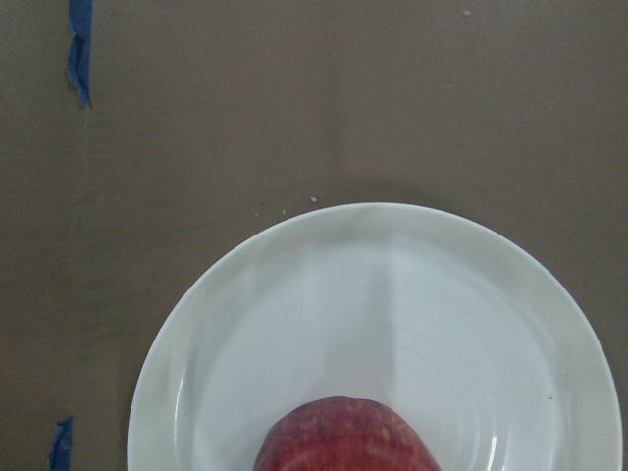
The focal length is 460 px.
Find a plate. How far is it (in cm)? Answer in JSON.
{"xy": [392, 295], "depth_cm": 18.4}
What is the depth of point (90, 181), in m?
0.19
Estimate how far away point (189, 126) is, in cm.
18.9
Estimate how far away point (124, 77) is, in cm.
18.8
